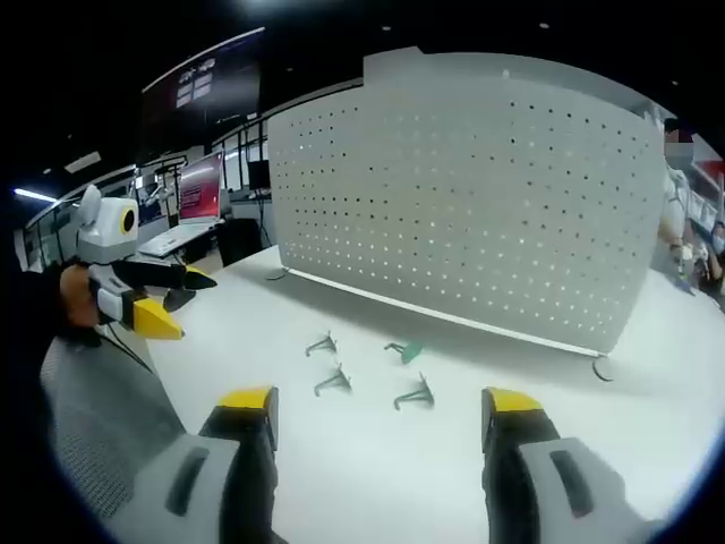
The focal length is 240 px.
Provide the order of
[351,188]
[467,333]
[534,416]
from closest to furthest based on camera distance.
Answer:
[534,416] < [467,333] < [351,188]

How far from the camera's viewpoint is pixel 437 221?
325 millimetres

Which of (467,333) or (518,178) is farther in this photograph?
(467,333)

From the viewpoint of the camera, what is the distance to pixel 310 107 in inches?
13.59

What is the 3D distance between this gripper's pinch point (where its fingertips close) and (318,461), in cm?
14.4

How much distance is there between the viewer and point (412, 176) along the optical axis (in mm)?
316

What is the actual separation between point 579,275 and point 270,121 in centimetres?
63.5

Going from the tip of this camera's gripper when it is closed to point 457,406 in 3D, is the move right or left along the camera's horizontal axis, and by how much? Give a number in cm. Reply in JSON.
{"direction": "right", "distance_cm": 8.0}

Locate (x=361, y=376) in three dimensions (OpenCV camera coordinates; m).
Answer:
(-0.017, 0.123, 0.279)

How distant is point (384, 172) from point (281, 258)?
1.141 feet

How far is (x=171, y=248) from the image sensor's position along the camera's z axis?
0.48 meters

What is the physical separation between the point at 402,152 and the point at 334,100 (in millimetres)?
162

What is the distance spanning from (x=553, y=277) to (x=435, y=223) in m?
0.19

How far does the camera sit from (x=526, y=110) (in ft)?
0.65

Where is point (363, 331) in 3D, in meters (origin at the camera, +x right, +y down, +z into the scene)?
(-0.019, 0.083, 0.359)

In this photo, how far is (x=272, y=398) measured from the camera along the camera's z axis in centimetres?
9.3

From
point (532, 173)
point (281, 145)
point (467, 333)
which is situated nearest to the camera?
point (532, 173)

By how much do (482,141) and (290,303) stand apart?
41.6 cm

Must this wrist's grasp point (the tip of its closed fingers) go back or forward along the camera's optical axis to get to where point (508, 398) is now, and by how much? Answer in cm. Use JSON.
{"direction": "back", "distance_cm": 5.1}

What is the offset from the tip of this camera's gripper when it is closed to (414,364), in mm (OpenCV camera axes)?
(39, 58, 167)

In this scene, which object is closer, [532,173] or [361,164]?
[532,173]

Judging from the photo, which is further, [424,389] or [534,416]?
[424,389]

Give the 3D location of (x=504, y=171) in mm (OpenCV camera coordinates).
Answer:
(162, -133, 249)

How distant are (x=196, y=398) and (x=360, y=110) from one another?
47.7 centimetres

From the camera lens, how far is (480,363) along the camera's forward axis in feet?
0.94

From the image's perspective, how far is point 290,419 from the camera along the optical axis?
0.707 ft

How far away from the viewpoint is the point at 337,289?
0.48m
